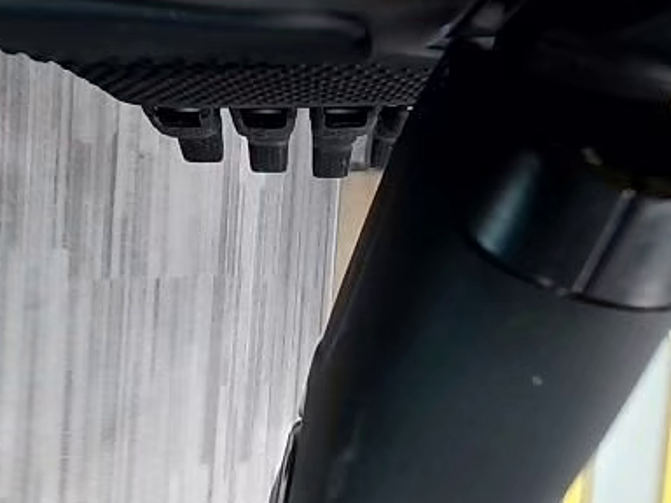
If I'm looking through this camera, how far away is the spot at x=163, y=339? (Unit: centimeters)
~88.2 cm
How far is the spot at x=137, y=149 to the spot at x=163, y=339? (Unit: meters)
~0.315 m
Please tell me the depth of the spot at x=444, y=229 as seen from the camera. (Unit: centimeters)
~6.1 cm
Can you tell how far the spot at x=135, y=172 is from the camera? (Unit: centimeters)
~79.0 cm
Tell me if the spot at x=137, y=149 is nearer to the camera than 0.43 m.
no
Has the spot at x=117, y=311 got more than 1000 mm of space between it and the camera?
no
